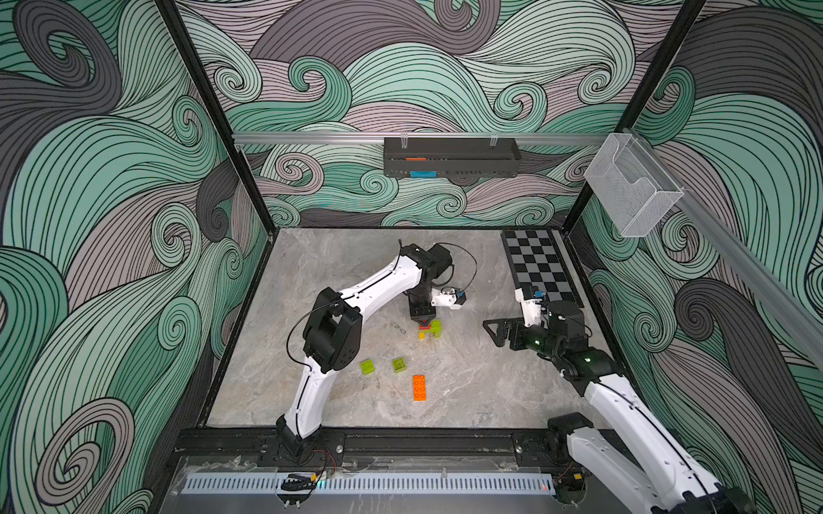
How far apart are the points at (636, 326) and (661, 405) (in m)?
0.21
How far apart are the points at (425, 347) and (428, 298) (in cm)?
21.9
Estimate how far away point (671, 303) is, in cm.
80.2
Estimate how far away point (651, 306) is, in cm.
86.5
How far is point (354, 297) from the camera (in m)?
0.55
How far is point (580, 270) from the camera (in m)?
1.17
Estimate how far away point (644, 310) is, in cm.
88.7
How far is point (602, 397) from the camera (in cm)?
52.0
